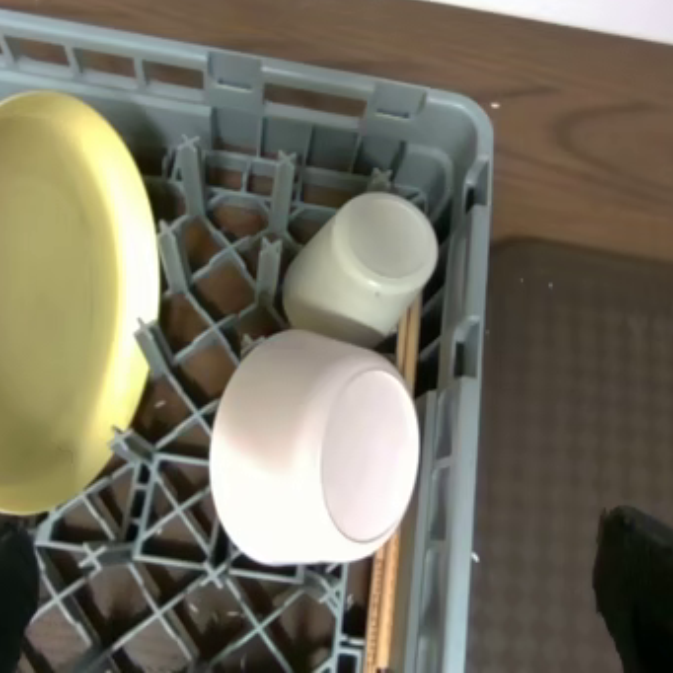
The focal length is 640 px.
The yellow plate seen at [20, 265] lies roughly 242 mm from the fingertips.
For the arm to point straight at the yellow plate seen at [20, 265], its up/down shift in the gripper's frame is 34 mm down.
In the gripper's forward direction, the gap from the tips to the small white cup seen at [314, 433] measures 153 mm.
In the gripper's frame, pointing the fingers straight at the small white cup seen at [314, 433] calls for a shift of 3 mm to the right and 91 mm down.
